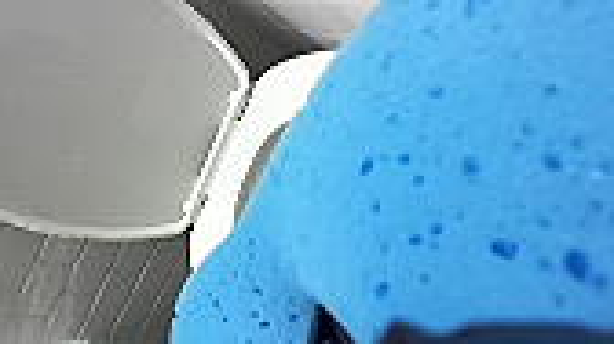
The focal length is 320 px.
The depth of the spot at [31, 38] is 360 millimetres.
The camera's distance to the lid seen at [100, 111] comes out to 430 millimetres.
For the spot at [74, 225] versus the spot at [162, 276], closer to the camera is the spot at [74, 225].
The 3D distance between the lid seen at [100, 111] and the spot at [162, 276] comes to 626 millimetres.
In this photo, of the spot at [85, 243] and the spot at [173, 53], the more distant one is the spot at [85, 243].
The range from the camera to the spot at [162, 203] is 498 millimetres.
